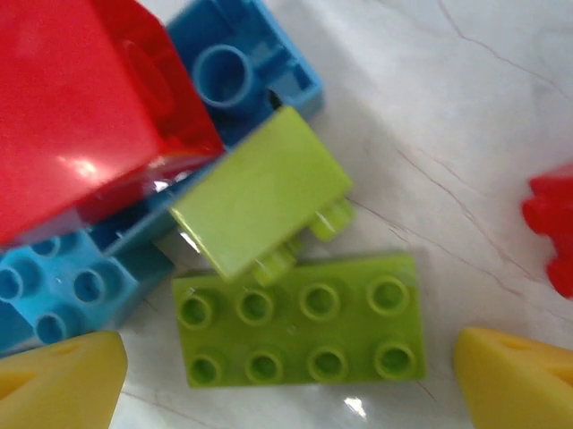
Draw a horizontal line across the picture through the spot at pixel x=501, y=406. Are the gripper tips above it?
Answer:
yes
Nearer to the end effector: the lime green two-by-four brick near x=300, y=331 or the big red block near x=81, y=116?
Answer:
lime green two-by-four brick
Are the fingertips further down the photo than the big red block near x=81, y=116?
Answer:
yes
